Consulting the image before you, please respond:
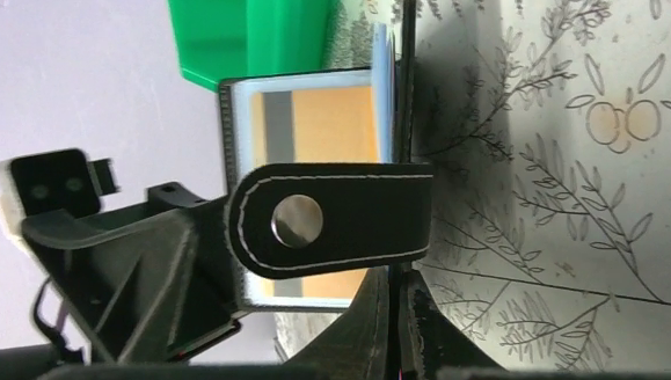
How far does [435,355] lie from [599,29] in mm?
76

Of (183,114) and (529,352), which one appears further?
(183,114)

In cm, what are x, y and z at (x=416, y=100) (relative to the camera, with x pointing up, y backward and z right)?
(3.4, -19.1, 3.1)

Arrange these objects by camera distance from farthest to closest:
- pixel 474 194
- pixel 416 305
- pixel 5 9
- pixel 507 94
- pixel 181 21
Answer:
pixel 5 9 → pixel 181 21 → pixel 474 194 → pixel 507 94 → pixel 416 305

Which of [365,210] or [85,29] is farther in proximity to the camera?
[85,29]

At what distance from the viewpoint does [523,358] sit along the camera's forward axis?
14.3 cm

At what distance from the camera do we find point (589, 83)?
106 millimetres

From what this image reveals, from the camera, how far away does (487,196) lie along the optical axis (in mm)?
152

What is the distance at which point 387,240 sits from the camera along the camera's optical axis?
111 mm

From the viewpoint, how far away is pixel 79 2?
29.42 inches

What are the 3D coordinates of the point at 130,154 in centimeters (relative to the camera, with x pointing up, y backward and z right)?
(4.9, -76.0, -28.9)

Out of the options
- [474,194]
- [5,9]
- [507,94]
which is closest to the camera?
[507,94]

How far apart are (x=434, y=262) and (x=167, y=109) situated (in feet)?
2.155

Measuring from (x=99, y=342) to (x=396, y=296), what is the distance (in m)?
0.170

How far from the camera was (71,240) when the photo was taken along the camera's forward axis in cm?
24.7

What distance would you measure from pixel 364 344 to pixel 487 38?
9.7cm

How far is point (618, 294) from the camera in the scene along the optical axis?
0.342 ft

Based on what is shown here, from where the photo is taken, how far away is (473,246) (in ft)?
0.540

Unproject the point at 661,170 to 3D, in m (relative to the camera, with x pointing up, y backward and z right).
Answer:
(0.004, -0.090, 0.063)

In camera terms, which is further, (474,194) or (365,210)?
(474,194)

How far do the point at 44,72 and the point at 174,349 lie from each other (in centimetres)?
63.0

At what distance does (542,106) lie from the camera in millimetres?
121

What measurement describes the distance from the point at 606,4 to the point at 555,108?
2.6 cm
